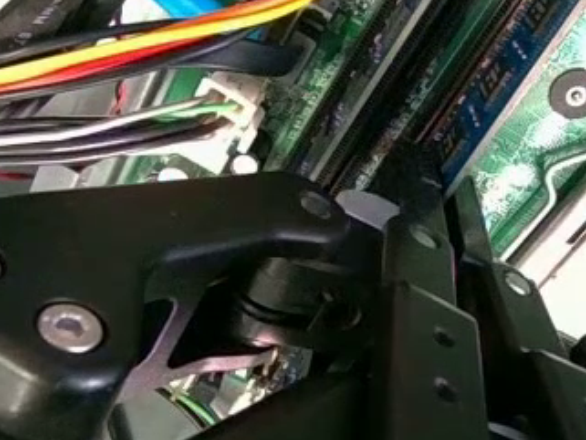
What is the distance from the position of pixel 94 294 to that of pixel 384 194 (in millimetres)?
79

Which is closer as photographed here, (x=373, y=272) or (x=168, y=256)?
(x=168, y=256)

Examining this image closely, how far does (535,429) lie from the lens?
0.094 metres

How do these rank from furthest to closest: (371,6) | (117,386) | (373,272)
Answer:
(371,6) → (373,272) → (117,386)

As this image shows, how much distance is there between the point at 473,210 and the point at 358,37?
4.6 cm

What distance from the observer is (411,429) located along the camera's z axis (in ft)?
0.251

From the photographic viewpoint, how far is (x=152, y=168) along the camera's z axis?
0.605 ft

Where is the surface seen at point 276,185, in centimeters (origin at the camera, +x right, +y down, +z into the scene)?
(-0.2, -0.6, 11.8)

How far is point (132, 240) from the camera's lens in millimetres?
92

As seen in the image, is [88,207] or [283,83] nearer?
[88,207]

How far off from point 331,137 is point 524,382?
76 mm

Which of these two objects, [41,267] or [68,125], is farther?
[68,125]

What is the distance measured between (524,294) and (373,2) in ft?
0.230

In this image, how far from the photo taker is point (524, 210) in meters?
0.176

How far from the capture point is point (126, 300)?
83mm

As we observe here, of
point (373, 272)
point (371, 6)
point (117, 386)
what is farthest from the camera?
point (371, 6)

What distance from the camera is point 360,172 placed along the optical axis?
17.3 cm

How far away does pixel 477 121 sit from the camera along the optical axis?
0.150 meters

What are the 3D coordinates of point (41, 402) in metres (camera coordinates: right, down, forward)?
(-0.024, 0.017, 0.071)

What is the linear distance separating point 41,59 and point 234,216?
0.041 meters

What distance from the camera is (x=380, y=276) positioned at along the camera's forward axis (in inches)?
4.50

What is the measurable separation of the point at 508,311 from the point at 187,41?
0.229ft

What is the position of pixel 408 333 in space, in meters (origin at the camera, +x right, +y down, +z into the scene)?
(0.015, 0.015, 0.093)
